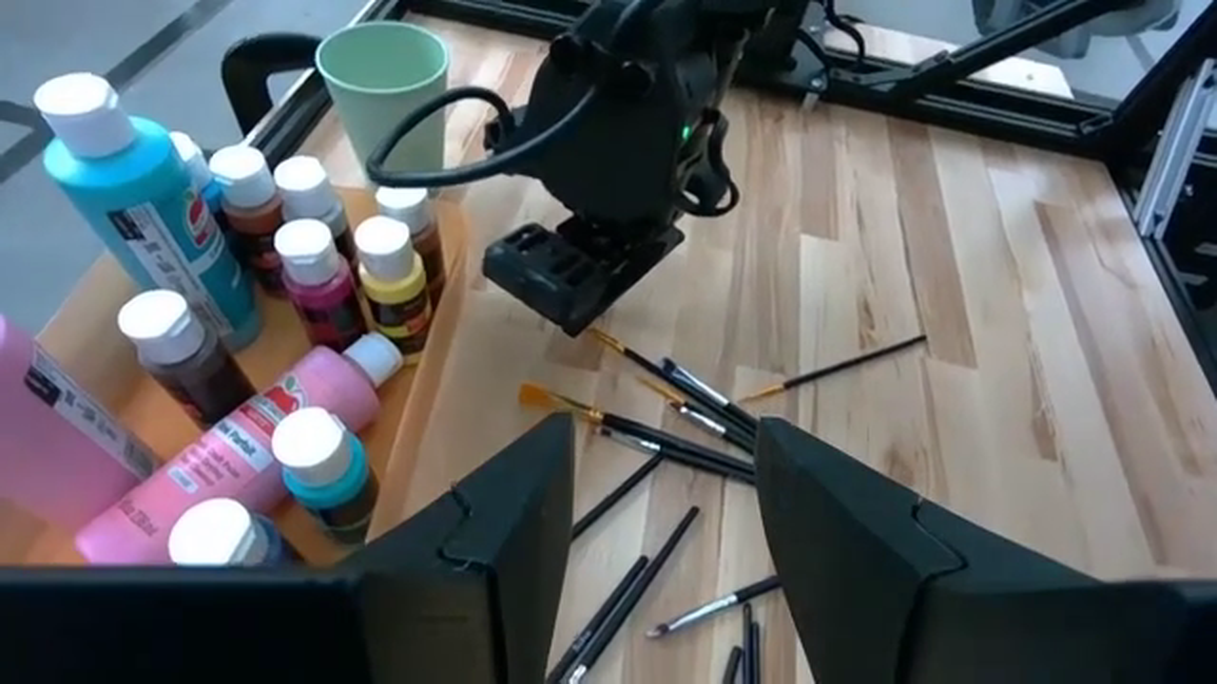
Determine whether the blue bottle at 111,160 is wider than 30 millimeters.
yes
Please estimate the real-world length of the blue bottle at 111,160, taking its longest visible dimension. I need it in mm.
approximately 160 millimeters
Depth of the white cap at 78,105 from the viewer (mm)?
approximately 250 millimeters
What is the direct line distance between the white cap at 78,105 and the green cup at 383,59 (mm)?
approximately 214 millimeters
